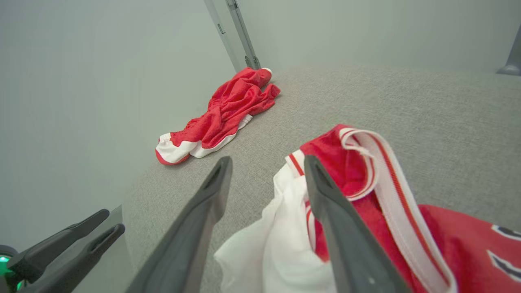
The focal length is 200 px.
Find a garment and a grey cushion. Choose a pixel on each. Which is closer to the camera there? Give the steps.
Garment: pixel (239, 101), depth ≈ 33.4 cm
Grey cushion: pixel (444, 114), depth ≈ 20.5 cm
Compare the depths: 20.5 < 33.4
Closer to the camera: grey cushion
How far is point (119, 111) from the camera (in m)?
0.678
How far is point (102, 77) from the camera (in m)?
0.622
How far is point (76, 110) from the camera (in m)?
0.610
